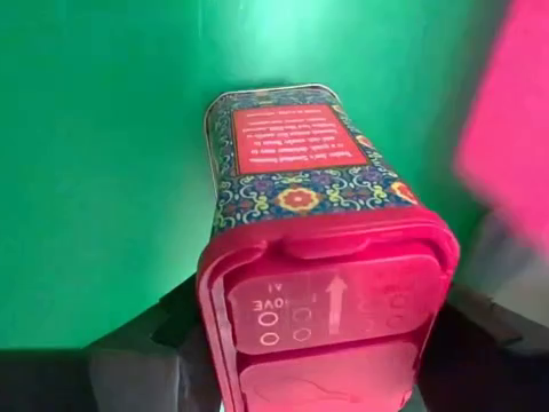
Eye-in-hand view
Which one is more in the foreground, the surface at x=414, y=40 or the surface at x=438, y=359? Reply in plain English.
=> It looks like the surface at x=438, y=359 is nearer.
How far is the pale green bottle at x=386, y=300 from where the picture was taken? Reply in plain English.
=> No pale green bottle in view, so I can't say.
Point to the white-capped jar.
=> There isn't a white-capped jar in this view.
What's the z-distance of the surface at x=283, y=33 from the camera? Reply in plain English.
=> About 14.0 centimetres from the camera.
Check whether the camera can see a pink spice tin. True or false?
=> True.
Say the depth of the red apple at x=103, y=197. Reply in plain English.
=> I can't see the red apple here.
